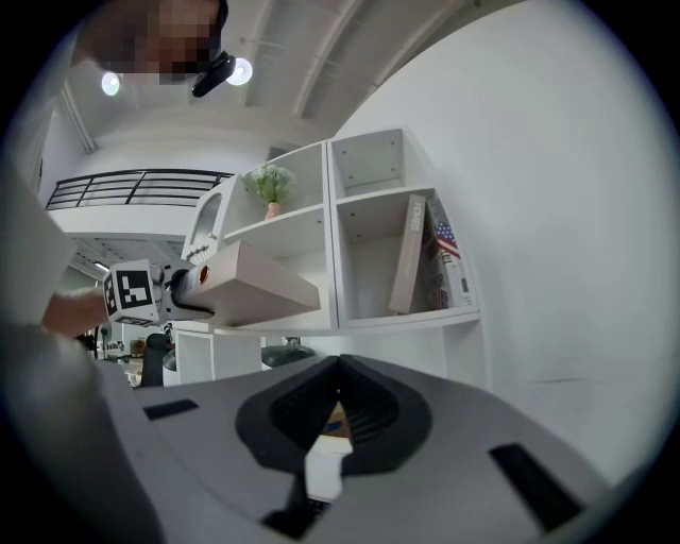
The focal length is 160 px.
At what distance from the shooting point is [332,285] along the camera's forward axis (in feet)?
1.12

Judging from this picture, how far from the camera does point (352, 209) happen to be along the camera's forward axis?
1.366 feet

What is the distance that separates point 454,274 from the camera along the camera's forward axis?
28.1cm

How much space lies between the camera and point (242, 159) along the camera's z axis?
2349 mm

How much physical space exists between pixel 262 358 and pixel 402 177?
147.4cm

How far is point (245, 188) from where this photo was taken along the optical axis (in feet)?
1.97

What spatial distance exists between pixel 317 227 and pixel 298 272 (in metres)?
0.22

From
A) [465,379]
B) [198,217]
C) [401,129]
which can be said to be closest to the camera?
[465,379]

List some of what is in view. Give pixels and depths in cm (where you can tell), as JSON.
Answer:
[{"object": "binder", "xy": [251, 287]}, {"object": "small plant", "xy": [271, 185], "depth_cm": 52.5}]

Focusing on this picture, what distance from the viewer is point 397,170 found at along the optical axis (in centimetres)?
60.5

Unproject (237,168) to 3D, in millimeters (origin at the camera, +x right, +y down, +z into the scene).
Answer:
(-1844, -1843, 2260)

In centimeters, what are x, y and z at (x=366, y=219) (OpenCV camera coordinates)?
(7.4, -15.8, 46.4)

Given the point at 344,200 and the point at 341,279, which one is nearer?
the point at 341,279

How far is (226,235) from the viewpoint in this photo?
1.585 feet

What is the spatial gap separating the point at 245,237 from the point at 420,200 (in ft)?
1.75

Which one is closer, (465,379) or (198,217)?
(465,379)

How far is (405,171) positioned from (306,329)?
64.1cm

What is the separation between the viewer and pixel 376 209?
1.379ft
